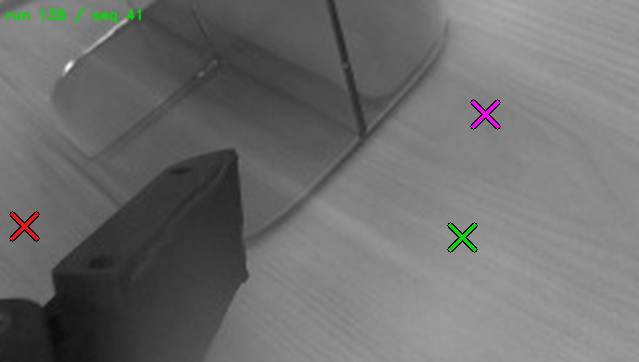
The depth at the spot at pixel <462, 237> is 18.5 centimeters.
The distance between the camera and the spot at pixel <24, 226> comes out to 23.5 centimeters.
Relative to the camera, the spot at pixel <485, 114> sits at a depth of 21.1 centimeters.
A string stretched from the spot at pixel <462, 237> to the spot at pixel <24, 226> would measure 16.4 centimeters.
